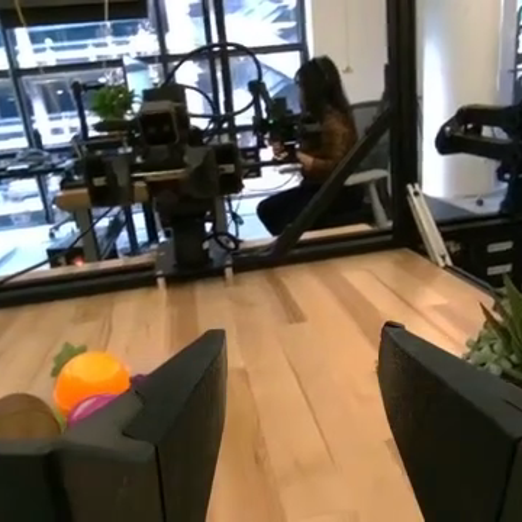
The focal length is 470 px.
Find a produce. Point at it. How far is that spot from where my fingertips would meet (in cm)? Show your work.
Where the fingertips would meet: pixel (299, 348), depth ≈ 11.0 cm
Produce: pixel (84, 383), depth ≈ 32.4 cm
Forward = object depth - fingertip depth = 32.4 - 11.0 = 21.4 cm
Right of the fingertips ≈ -12.8 cm
Down from the fingertips ≈ 6.2 cm
Straight-line distance = √(forward² + right² + down²) = √(21.4² + (-12.8)² + 6.2²) = 25.7 cm
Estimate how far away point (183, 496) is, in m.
0.070
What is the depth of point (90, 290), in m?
0.744
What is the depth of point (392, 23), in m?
0.707
